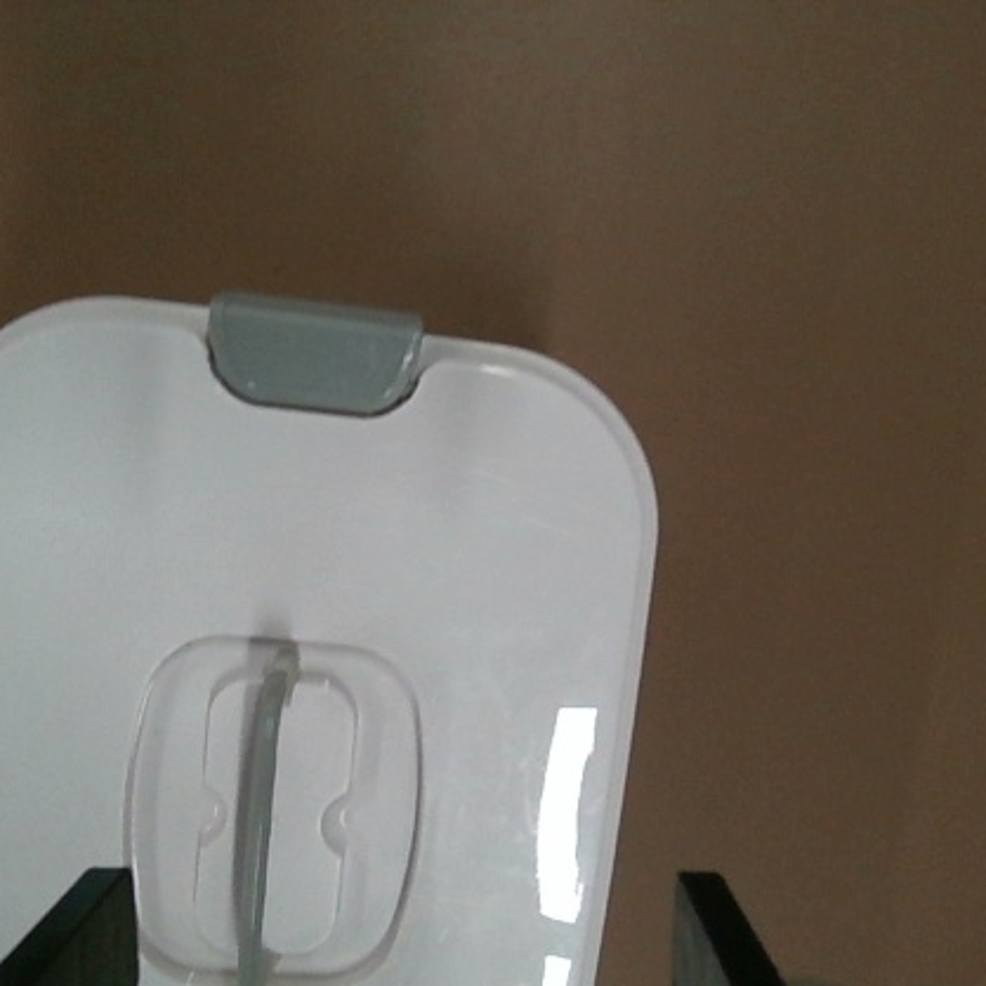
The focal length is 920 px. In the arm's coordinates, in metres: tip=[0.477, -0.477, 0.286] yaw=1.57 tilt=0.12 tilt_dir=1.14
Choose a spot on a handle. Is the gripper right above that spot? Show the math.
Handle: pixel (263, 803)
Where the gripper would land: (384, 706)
Offset right in the image: about -0.041 m
Offset up in the image: about -0.031 m
Image right, in the arm's axes = (cos(yaw), sin(yaw)) = (cos(1.57), sin(1.57)) = (0.001, 1.000)
Image up, in the arm's axes = (-sin(yaw), cos(yaw)) = (-1.000, 0.001)
Move = offset right * image right + offset up * image up = -0.041 * (0.001, 1.000) + (-0.031) * (-1.000, 0.001) = (0.031, -0.041) m
Target = tip + move = (0.477, -0.477) + (0.031, -0.041) = (0.508, -0.518) m
Distance to move = sqrt(0.031^2 + (-0.041)^2) = 0.051 m
Lined up (within 0.02 m)? 0.051 >= 0.02, so no
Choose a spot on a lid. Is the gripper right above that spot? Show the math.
Lid: pixel (55, 590)
Where the gripper would land: (384, 706)
Offset right in the image: about -0.102 m
Offset up in the image: about 0.042 m
Image right, in the arm's axes = (cos(yaw), sin(yaw)) = (cos(1.57), sin(1.57)) = (0.001, 1.000)
Image up, in the arm's axes = (-sin(yaw), cos(yaw)) = (-1.000, 0.001)
Move = offset right * image right + offset up * image up = -0.102 * (0.001, 1.000) + 0.042 * (-1.000, 0.001) = (-0.042, -0.102) m
Target = tip + move = (0.477, -0.477) + (-0.042, -0.102) = (0.435, -0.579) m
Distance to move = sqrt((-0.042)^2 + (-0.102)^2) = 0.110 m
Lined up (within 0.02 m)? 0.110 >= 0.02, so no
